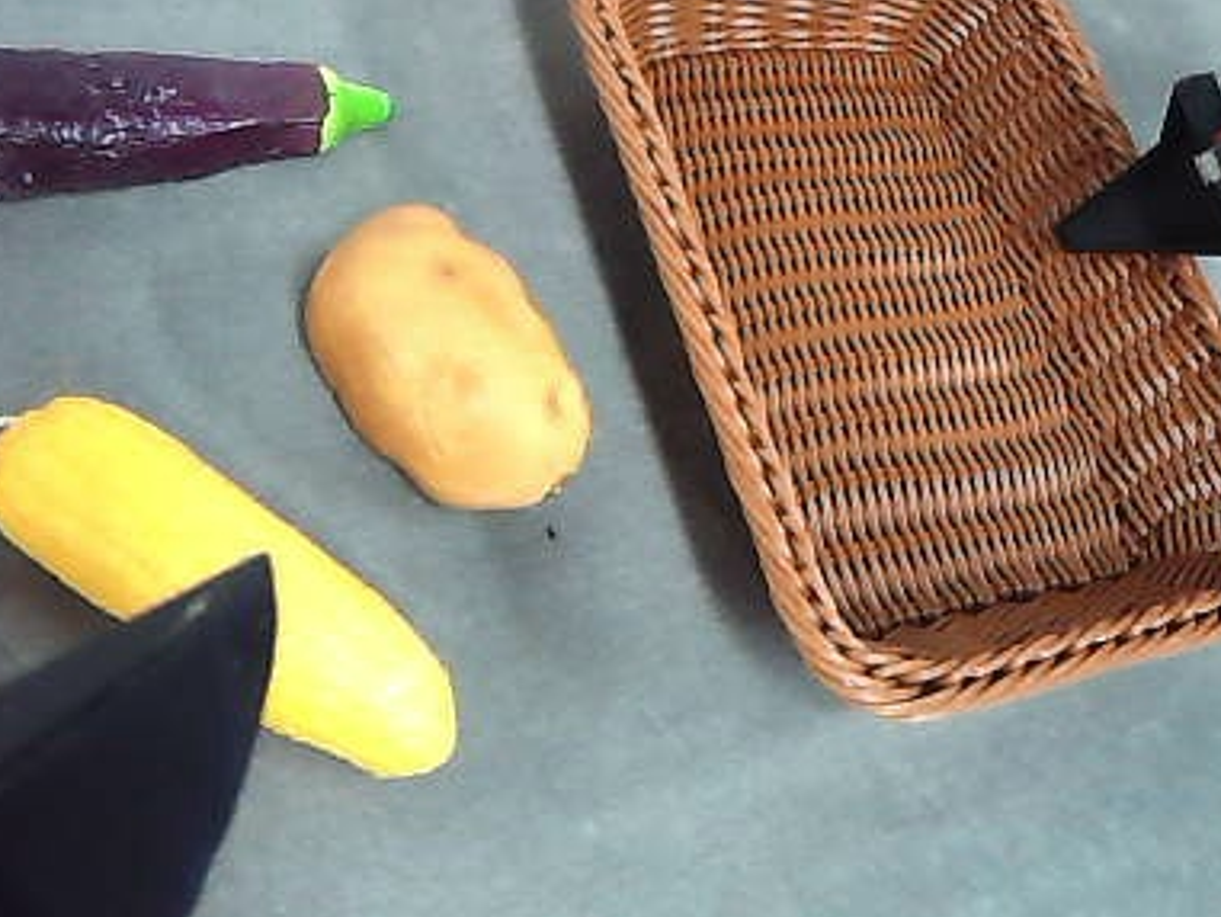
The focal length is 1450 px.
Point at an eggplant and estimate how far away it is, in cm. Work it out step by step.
Pixel: (40, 126)
Opposite edges: (73, 52), (73, 193)
Size in pixels = 193 - 52 = 141 px
Physical size ≈ 4.0 cm
Depth = focal length * physical size / size in pixels = 1450 * 4.0 / 141 = 41.1 cm
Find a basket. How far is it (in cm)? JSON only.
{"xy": [937, 594], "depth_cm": 46.2}
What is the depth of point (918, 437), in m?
0.491
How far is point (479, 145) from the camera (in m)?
0.499
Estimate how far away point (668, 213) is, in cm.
43.3
